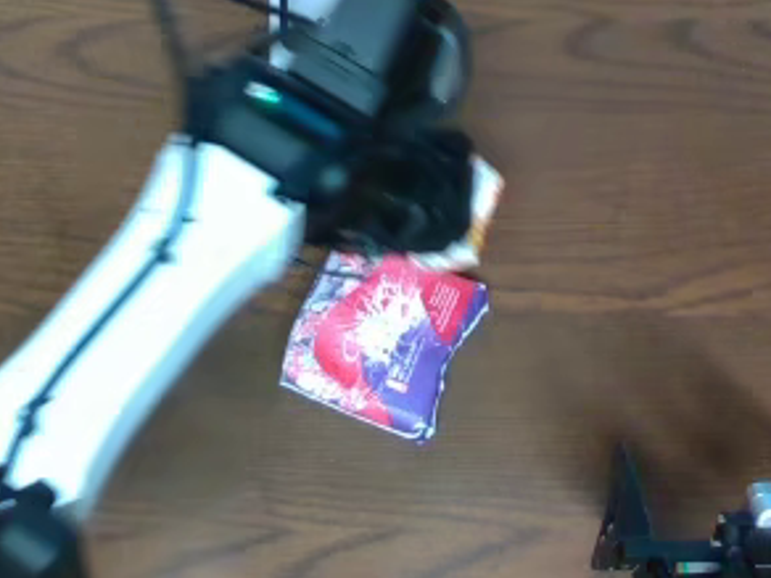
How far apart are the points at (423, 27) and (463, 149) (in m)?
0.093
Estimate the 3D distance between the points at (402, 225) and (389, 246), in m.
0.018
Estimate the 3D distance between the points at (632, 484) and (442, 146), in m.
0.237
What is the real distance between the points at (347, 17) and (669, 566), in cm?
36.2
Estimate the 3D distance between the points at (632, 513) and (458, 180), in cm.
22.5
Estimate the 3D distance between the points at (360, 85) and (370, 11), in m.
0.034
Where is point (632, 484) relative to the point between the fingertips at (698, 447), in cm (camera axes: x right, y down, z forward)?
-5.2, 2.1, -3.2
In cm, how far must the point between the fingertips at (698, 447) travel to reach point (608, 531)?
7.9
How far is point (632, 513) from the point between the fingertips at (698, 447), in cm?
8.4
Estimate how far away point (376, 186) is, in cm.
64.1
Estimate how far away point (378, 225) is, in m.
0.678
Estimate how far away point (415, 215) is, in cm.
68.2
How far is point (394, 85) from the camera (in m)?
0.604
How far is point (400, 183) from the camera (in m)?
0.659
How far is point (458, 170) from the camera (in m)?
0.670
